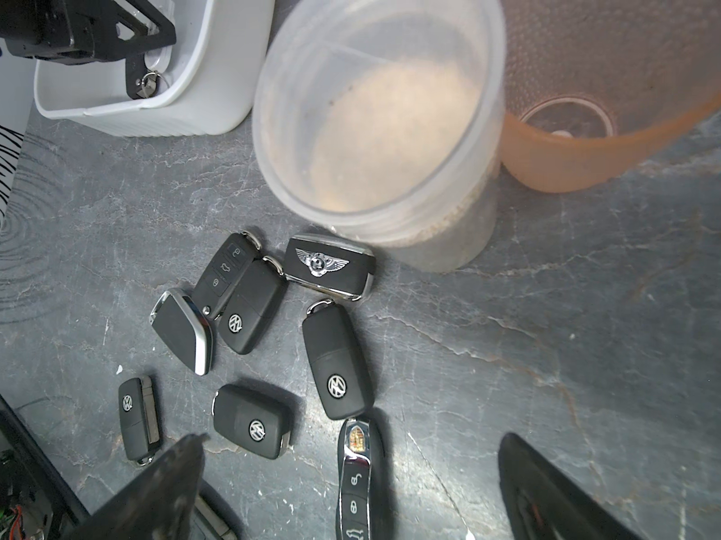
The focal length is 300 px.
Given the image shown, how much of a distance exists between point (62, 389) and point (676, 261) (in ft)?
1.761

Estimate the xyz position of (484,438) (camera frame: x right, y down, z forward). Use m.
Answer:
(0.066, 0.084, 0.164)

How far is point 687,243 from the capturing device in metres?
0.139

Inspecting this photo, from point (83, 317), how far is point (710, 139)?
0.517 m

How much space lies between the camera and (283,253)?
228mm

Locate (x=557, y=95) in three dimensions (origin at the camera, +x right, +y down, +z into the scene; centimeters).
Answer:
(10.3, -8.5, 16.1)

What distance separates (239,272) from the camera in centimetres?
22.4

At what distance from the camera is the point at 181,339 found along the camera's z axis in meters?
0.244

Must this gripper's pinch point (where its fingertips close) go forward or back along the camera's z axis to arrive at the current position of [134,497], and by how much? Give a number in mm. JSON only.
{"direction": "back", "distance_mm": 29}

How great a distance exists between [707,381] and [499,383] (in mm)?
80

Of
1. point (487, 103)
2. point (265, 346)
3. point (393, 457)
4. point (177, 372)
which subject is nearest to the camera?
point (487, 103)

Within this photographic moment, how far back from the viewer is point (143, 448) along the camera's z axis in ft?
0.823

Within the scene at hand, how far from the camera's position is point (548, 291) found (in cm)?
15.8

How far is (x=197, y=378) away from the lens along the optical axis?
0.827ft

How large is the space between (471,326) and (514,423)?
0.049 m

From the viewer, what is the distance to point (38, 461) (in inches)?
13.26

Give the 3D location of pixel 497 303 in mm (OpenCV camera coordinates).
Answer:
(74, 17, 167)

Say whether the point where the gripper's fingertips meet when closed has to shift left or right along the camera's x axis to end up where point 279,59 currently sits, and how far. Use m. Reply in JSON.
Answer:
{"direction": "left", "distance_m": 0.020}

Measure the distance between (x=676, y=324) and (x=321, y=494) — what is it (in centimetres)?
21.0

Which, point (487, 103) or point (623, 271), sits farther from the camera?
point (623, 271)

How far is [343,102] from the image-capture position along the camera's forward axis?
90 mm

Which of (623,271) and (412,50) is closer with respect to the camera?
(412,50)

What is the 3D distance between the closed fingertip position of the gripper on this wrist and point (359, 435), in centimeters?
9.2

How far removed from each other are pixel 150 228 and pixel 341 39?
0.298m

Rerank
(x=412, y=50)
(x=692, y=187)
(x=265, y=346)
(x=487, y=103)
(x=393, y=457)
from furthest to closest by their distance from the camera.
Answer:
(x=265, y=346)
(x=393, y=457)
(x=692, y=187)
(x=412, y=50)
(x=487, y=103)

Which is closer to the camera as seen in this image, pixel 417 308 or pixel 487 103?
pixel 487 103

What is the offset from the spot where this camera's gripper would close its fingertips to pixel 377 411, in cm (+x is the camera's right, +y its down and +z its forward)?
(1.2, 3.2, 9.3)
